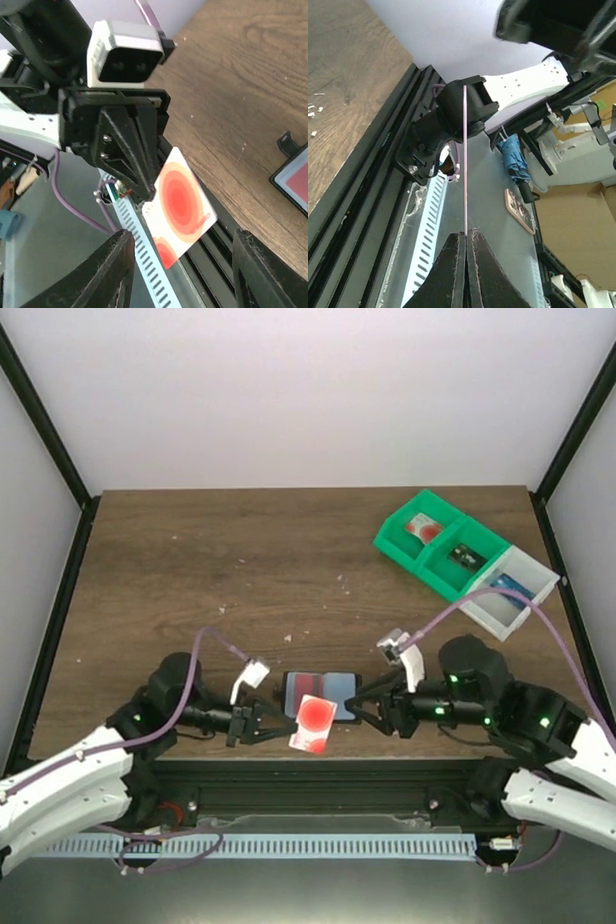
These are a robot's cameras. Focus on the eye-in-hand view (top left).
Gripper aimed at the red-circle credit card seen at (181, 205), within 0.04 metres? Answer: Yes.
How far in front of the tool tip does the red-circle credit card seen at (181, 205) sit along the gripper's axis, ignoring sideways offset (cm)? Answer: About 6.0 centimetres along the axis.
